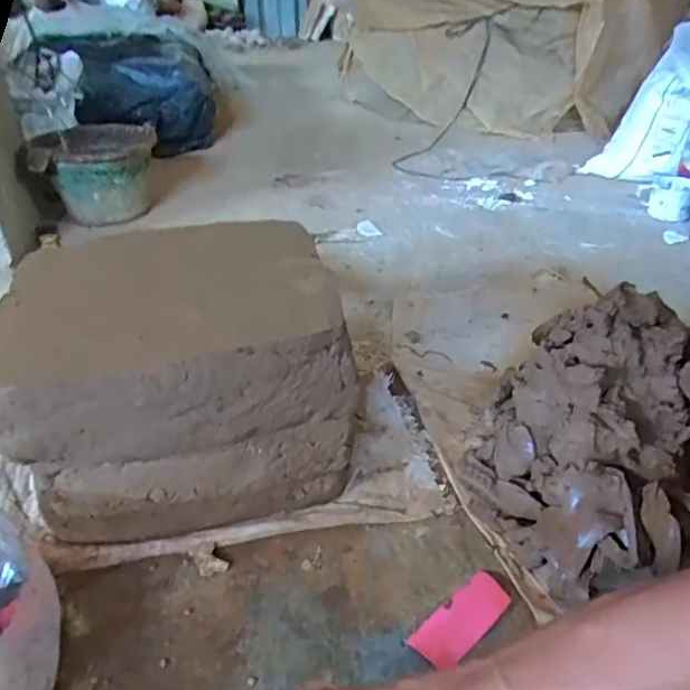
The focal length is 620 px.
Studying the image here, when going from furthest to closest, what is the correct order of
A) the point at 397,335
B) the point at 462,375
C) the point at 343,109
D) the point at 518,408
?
the point at 343,109 > the point at 397,335 > the point at 462,375 > the point at 518,408

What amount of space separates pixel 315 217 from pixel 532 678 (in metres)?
1.180

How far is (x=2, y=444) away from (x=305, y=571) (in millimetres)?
293

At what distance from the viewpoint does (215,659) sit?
0.540m

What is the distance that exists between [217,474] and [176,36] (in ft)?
7.298

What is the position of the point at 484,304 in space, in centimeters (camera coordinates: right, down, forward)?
(23.7, -6.9, 104.7)

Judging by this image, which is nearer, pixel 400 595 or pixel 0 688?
pixel 0 688

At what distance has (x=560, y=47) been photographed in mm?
1988

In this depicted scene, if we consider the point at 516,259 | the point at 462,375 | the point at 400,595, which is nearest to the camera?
the point at 400,595

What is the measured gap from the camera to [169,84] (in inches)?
66.16

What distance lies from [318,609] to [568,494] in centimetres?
26.2

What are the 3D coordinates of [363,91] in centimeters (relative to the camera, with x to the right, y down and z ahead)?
(6.7, -88.7, 222.3)

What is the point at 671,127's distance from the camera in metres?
1.440

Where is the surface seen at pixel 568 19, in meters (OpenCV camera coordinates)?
(0.683, -0.990, 1.910)

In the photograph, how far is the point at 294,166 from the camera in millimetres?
1696

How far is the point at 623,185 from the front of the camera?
1.514m

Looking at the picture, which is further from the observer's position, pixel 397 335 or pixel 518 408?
pixel 397 335

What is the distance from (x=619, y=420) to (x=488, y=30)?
1721mm

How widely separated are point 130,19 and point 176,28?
184mm

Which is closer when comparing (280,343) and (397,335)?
(280,343)

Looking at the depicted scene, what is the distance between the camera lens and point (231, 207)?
55.62 inches

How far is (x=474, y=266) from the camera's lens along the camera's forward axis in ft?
3.868

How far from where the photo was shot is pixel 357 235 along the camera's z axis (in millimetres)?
1287
